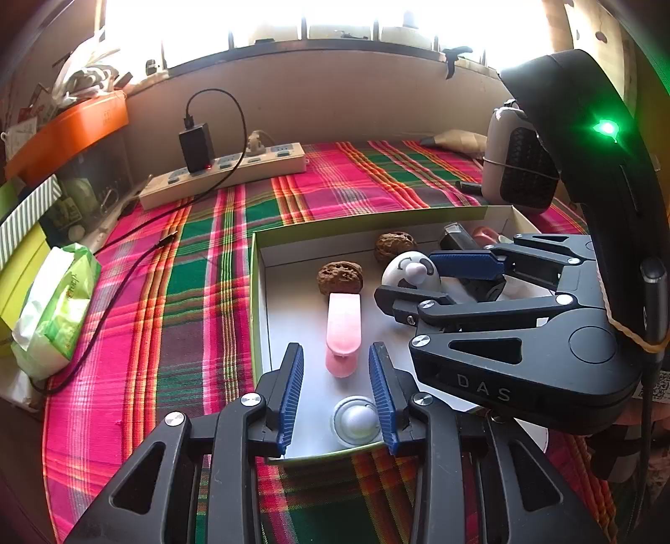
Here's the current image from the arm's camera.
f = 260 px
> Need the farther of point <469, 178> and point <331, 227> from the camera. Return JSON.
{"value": "point <469, 178>"}
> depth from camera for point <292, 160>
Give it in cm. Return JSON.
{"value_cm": 31.9}
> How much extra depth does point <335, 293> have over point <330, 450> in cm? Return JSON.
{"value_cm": 4.1}
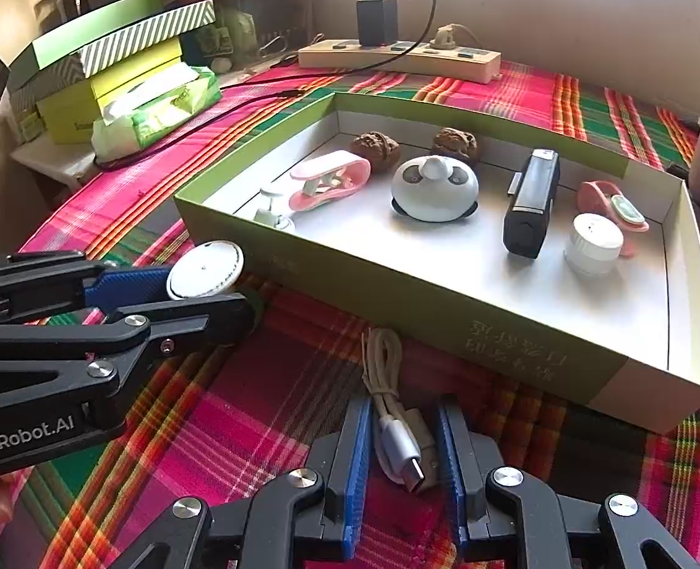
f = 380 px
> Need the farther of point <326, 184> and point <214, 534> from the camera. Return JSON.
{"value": "point <326, 184>"}
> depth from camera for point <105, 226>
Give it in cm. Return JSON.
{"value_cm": 24.5}
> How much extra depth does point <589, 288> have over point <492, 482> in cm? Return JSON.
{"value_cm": 8.1}
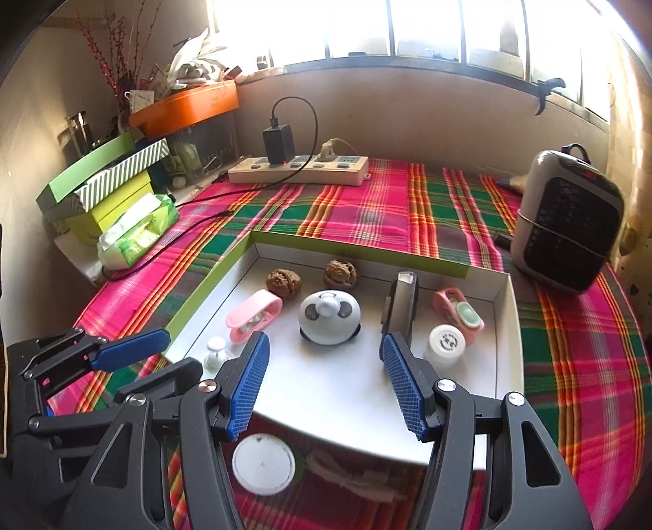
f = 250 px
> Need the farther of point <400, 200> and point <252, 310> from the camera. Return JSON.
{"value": "point <400, 200>"}
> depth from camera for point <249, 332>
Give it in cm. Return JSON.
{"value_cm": 18.3}
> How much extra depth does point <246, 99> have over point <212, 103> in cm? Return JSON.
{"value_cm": 8.0}
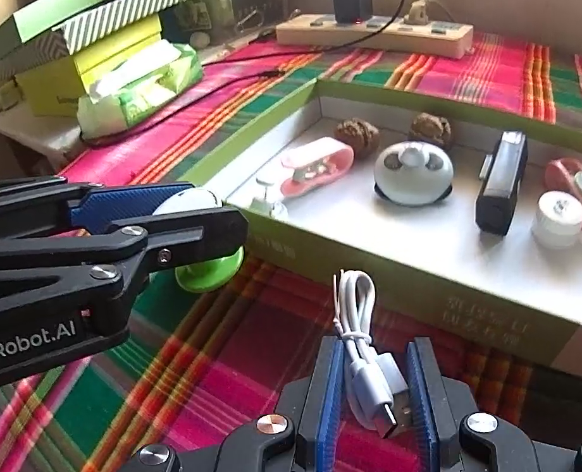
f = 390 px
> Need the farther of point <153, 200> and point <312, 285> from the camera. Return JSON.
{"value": "point <312, 285>"}
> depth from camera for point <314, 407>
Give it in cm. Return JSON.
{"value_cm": 8.5}
